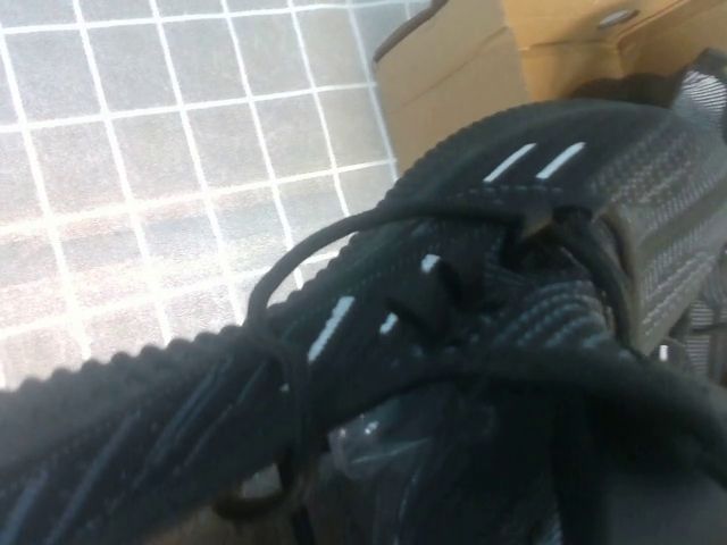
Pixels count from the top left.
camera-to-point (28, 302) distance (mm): 329
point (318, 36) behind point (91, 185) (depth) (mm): 63
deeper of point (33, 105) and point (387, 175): point (387, 175)
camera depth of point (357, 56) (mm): 420
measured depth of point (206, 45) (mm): 380
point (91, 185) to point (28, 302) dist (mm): 65
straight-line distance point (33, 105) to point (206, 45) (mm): 96
